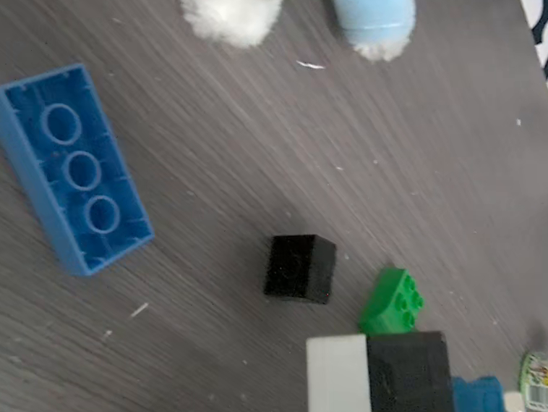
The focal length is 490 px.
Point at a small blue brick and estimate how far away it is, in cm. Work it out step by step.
Position in the image: (46, 114)
Endpoints: (24, 190), (118, 147)
Size in the image = √((118 - 24)² + (190 - 147)²) = 103 px
Actual size ≈ 3.6 cm
Distance = focal length × actual size / size in the image = 490 × 3.6 / 103 = 17.1 cm
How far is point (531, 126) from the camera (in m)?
0.569
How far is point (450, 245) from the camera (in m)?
0.425
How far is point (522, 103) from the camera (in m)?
0.548
